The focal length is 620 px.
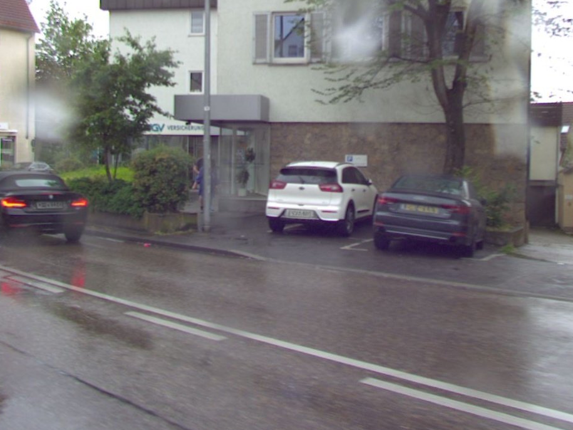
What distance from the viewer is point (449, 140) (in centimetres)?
1534

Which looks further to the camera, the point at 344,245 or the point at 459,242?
the point at 344,245

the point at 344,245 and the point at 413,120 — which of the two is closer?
the point at 344,245

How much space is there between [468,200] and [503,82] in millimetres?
7392

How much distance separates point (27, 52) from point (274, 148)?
37.9 meters

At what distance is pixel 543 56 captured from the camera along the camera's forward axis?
14942 mm

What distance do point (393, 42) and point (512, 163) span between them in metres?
4.47

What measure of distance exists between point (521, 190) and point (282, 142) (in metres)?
6.61

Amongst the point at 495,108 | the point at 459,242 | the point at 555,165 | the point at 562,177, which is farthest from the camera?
the point at 555,165

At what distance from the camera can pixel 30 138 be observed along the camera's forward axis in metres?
49.1

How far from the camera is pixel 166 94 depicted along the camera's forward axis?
97.5 feet

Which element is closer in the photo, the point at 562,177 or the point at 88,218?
the point at 88,218

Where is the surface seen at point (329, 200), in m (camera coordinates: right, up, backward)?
(0.89, 0.30, -12.85)

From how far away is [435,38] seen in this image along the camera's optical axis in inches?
583

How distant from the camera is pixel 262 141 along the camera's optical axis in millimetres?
18816

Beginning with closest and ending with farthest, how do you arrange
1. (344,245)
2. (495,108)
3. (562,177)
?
(344,245), (495,108), (562,177)

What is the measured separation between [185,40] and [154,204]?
55.8 ft

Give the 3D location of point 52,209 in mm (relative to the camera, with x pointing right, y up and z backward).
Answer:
(-4244, 112, -11413)

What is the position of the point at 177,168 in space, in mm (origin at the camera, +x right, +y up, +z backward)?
(-2337, 970, -13401)

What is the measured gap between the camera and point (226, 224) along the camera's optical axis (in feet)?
48.4

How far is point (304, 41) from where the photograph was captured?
1723cm

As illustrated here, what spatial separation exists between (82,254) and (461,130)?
923 cm

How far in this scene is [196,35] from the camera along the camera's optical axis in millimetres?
29220
